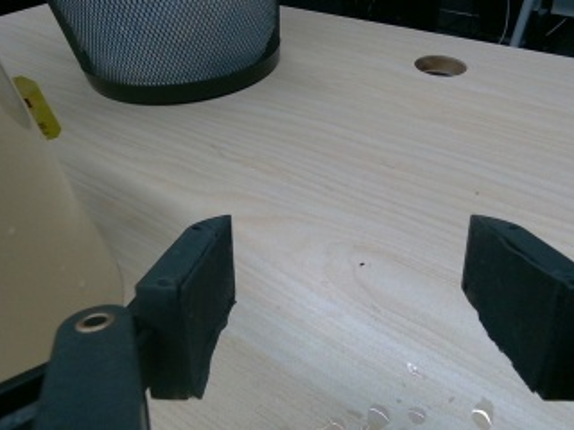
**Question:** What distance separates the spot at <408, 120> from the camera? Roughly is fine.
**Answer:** 30 centimeters or so.

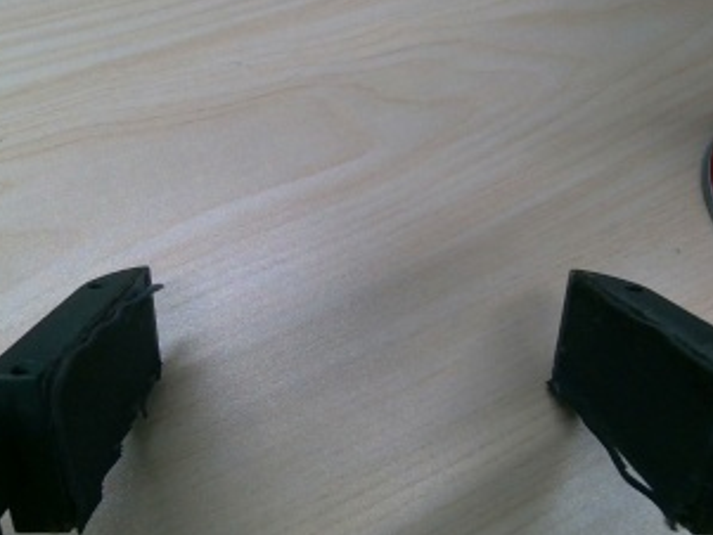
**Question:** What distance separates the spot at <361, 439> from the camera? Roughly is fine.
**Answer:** 10 centimeters or so.

